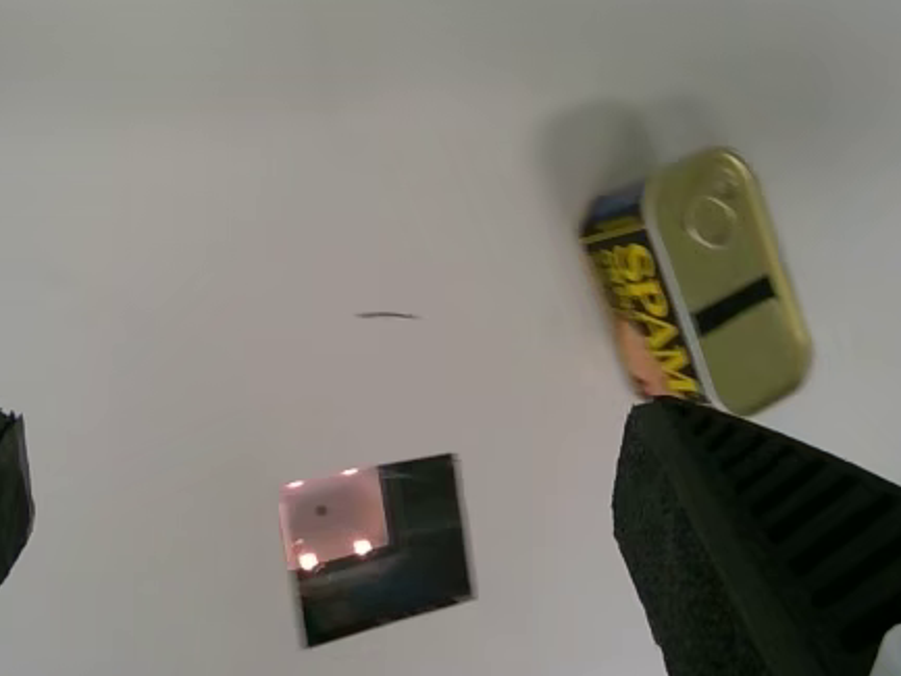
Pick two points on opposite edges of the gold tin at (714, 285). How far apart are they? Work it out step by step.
Real size ≈ 6.5 cm
Edges: (613, 321), (781, 263)
Size in the image = √((781 − 613)² + (321 − 263)²) = 178 px
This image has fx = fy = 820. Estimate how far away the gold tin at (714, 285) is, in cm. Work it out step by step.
Depth = focal length × real size ÷ size in the image = 820 × 6.5 ÷ 178 = 29.9 cm
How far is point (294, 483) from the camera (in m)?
0.29
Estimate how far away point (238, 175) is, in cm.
28.9
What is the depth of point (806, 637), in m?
0.07
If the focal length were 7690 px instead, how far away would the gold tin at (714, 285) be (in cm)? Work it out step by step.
Depth = focal length × real size ÷ size in the image = 7690 × 6.5 ÷ 178 = 280.8 cm
